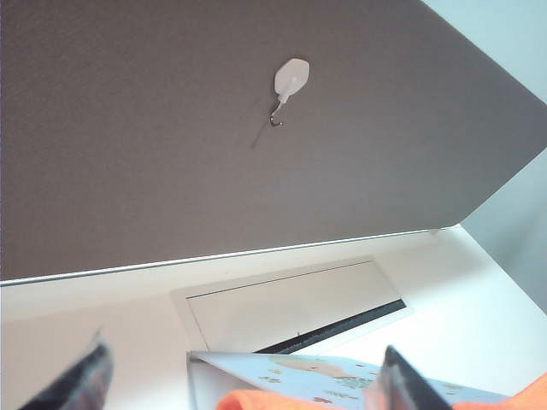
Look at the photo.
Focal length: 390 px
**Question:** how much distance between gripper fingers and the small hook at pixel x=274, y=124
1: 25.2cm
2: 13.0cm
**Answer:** 1

